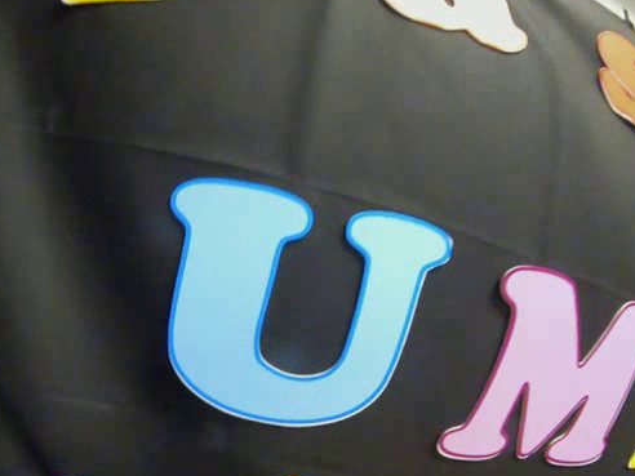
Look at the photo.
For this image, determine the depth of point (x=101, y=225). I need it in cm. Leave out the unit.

45.8

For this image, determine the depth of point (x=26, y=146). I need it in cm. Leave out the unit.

44.4

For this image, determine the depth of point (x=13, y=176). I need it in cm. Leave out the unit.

43.2

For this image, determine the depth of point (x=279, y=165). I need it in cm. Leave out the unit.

48.7

